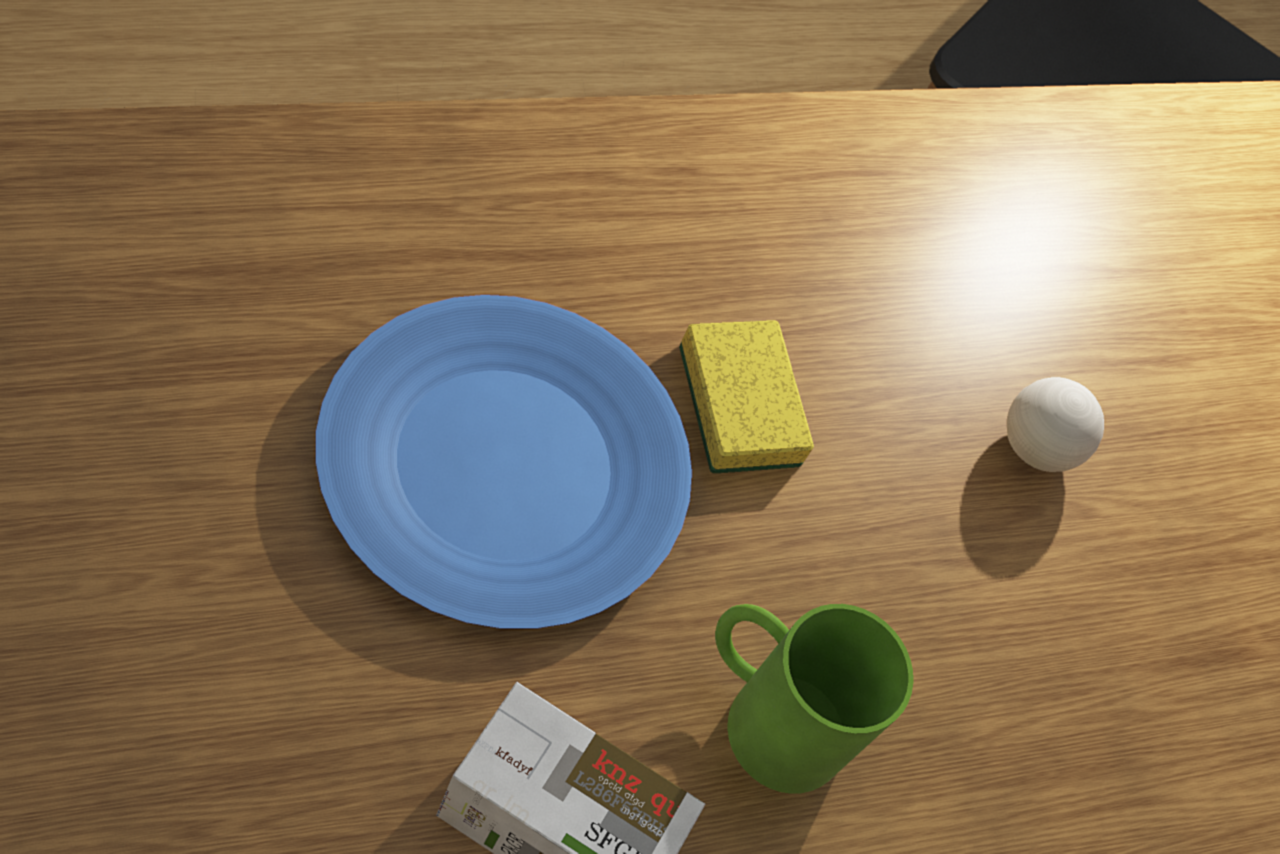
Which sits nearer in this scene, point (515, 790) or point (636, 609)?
point (515, 790)

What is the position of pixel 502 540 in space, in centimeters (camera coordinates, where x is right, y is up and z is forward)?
(-8.7, -7.2, 99.0)

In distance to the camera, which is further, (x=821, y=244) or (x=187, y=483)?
(x=821, y=244)

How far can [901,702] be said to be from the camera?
2.888 ft

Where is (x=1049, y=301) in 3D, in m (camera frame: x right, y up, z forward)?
(0.316, 0.097, 1.204)

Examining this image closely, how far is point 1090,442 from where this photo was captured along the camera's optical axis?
1077mm

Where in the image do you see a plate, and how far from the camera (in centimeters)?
(503,461), 101.9 centimeters

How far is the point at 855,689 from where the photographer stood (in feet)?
3.134

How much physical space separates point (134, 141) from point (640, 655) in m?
0.500

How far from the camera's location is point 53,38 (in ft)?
7.260

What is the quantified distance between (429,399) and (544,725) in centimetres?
26.3

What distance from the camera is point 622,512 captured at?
101.6 centimetres

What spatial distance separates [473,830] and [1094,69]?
147.1 cm

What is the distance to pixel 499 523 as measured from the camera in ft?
3.267

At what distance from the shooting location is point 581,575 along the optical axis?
0.983 m

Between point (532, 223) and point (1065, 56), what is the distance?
111.7 cm

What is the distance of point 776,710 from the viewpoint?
2.915 feet

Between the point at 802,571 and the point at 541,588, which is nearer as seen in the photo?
the point at 541,588

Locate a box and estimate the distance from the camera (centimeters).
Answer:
[561, 789], 84.5 centimeters
